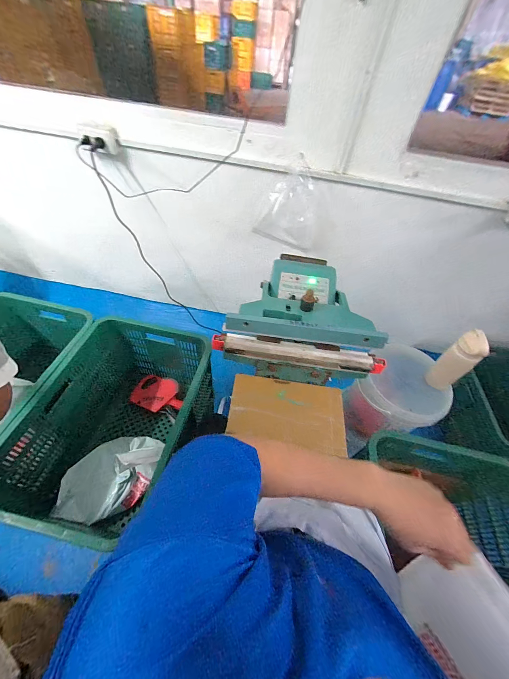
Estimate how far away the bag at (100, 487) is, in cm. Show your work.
Edges: (61, 520), (160, 440)
True size ≈ 35.0 cm
Apparent size = √((160 − 61)² + (520 − 440)²) = 127 px
Focal length ≈ 260 px
Depth = focal length × true size / apparent size = 260 × 35.0 / 127 = 71.7 cm
